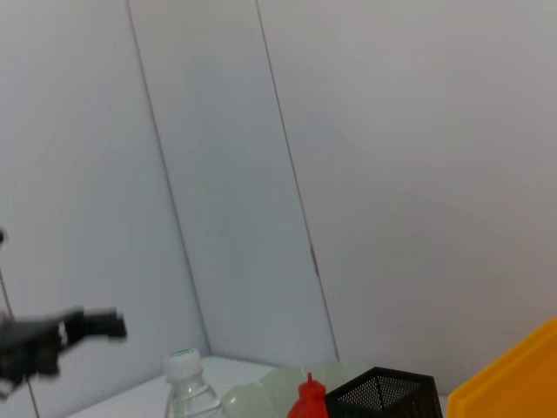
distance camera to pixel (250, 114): 84.9 centimeters
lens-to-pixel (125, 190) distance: 104.4 centimeters
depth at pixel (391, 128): 64.8 centimeters
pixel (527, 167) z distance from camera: 53.5 centimeters
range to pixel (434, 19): 58.1 centimeters
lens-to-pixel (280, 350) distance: 91.8 centimeters
